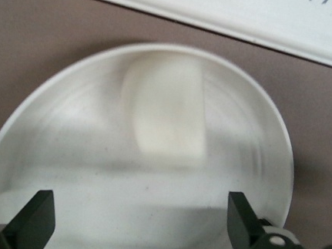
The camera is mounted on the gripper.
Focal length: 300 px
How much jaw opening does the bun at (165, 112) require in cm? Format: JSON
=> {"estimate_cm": 4.9}
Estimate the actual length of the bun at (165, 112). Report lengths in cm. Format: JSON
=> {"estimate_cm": 7.3}
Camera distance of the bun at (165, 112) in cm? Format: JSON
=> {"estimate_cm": 17.9}
